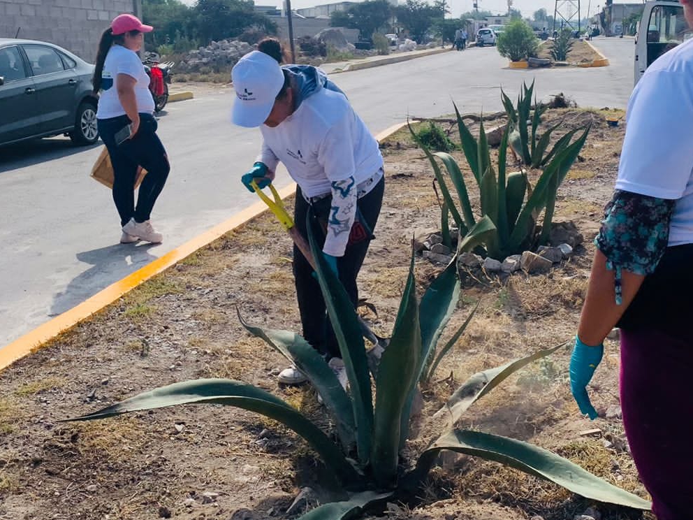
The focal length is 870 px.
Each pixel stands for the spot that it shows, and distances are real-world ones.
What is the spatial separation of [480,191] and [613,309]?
3795 mm

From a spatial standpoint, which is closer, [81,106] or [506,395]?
[506,395]

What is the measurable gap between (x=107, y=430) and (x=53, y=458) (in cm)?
24

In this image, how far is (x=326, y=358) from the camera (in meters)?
4.05

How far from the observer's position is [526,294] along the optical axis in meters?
4.93

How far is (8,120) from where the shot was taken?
10.9 m

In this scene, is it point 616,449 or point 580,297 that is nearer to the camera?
point 616,449

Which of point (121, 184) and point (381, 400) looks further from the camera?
point (121, 184)

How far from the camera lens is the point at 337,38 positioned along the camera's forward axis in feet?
173

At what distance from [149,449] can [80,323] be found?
1549 millimetres

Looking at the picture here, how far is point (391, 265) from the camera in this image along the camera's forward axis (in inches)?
227

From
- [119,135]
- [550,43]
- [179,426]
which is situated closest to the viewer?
[179,426]

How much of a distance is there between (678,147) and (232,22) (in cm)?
4769

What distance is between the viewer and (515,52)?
32436 mm

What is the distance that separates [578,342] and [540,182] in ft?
11.8

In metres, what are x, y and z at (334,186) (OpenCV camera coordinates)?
(-0.05, -0.30, 3.56)

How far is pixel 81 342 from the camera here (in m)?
4.55

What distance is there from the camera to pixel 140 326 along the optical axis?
4758 millimetres

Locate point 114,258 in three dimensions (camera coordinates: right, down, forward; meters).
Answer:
(-1.66, -0.01, 6.41)

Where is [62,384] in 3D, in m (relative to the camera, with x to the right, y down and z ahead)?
(-1.26, 0.55, 4.05)

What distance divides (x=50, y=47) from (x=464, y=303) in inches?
359

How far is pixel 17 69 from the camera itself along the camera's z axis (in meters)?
11.3

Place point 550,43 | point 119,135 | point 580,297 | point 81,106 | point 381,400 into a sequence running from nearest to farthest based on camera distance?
point 381,400
point 580,297
point 119,135
point 81,106
point 550,43
